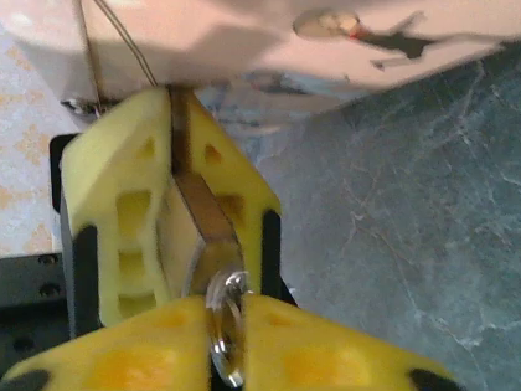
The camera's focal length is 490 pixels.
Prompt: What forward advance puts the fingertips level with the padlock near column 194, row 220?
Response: About 1.2 cm along the axis.

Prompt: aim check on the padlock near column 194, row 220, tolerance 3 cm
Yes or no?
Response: Yes.

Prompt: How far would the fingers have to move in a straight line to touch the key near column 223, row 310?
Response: 0.2 cm from the fingertips.

